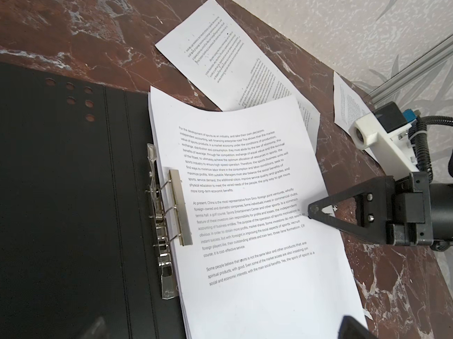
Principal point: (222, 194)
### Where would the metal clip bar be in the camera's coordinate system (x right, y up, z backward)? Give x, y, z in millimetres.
-38, -10, -214

